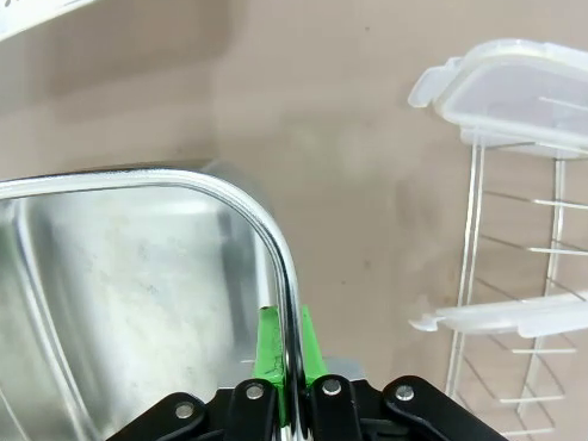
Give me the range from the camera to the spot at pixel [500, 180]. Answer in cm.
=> It's about 36.3 centimeters away.
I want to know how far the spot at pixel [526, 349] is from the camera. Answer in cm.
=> Its depth is about 37.8 centimeters.
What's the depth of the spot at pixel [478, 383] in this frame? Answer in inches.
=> Close to 15.2 inches.
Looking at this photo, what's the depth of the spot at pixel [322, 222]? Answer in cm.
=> That's 37.7 centimeters.
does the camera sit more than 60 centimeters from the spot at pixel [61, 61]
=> no
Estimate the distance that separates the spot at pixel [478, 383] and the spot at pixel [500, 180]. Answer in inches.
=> It's about 7.8 inches.
